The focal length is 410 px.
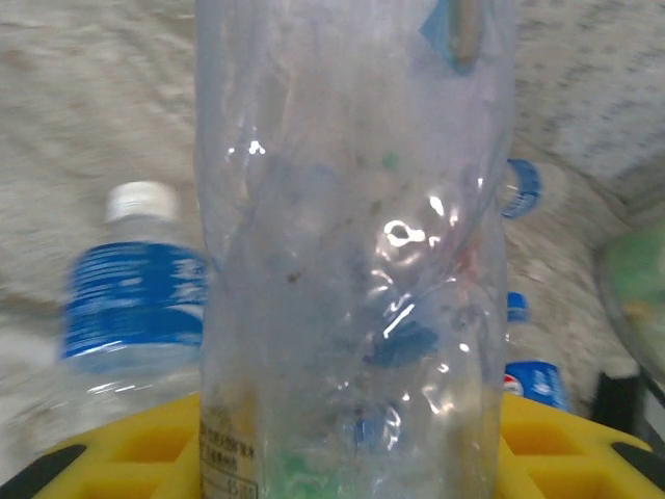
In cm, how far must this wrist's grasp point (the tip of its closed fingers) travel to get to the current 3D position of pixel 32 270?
19.3

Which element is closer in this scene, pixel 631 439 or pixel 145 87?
pixel 631 439

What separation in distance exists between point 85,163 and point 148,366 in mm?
127

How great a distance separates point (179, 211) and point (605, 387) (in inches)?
18.15

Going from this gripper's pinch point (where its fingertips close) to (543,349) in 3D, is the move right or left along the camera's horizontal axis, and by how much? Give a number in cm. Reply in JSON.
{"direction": "right", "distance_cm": 21.2}

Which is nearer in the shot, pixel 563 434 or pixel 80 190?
pixel 563 434

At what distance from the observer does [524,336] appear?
410 millimetres

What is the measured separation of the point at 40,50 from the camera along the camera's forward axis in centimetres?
25.5

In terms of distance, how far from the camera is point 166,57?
12.13 inches

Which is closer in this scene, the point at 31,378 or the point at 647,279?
the point at 31,378

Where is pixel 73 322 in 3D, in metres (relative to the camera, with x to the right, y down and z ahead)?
(-0.113, 0.031, 0.173)

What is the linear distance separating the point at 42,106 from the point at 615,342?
626 millimetres

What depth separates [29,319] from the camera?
19.5 cm

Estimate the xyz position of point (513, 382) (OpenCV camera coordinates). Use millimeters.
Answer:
(136, 102, 312)

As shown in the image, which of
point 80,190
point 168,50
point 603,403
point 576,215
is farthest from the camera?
point 576,215

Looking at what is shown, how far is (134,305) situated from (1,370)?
0.233 feet

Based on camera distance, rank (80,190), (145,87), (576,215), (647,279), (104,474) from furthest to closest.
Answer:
(576,215) → (647,279) → (145,87) → (80,190) → (104,474)

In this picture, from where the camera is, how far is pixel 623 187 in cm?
78.6

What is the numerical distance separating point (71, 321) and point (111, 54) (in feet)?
0.672

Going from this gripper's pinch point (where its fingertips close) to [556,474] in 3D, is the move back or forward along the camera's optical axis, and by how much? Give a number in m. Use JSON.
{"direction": "back", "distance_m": 0.037}

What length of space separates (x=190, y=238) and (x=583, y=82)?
59.1 centimetres

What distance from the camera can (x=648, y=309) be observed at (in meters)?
0.492

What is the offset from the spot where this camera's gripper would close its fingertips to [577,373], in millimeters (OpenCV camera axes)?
(256, 98, 341)

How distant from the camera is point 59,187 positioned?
0.747 ft

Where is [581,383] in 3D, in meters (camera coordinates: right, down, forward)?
(0.260, 0.142, 0.431)

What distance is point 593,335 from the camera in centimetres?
48.8

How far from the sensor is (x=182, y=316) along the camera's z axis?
0.602 ft
